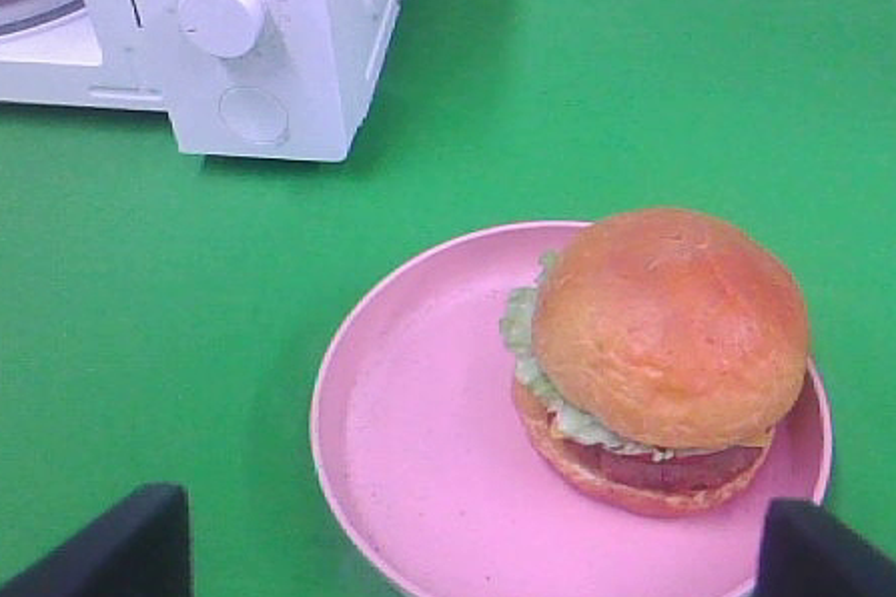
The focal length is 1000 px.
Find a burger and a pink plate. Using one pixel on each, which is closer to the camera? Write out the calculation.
Burger: at (658, 335), depth ~ 34.6 cm
Pink plate: at (435, 485), depth ~ 41.5 cm
Compare the depths: 34.6 < 41.5
Closer to the camera: burger
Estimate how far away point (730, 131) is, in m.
0.573
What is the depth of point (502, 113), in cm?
58.3
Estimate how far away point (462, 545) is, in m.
0.397
